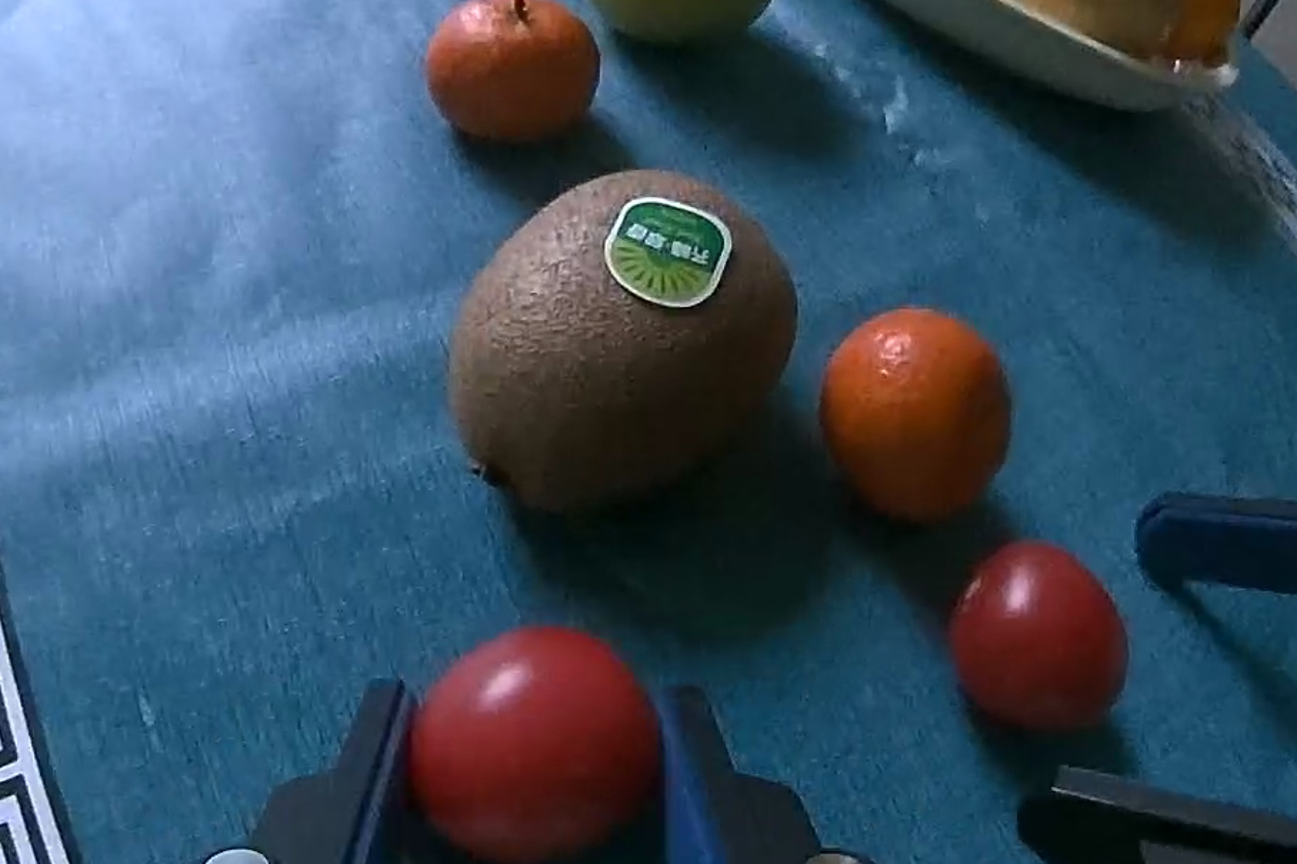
If one arm comes in from the left edge of the photo and another from the right, which arm is farther from the bowl at <944, 4>, right or left?
=> left
If someone looks at this photo as it is, which side, left or right, should they search for the bowl at <944, 4>?
=> right
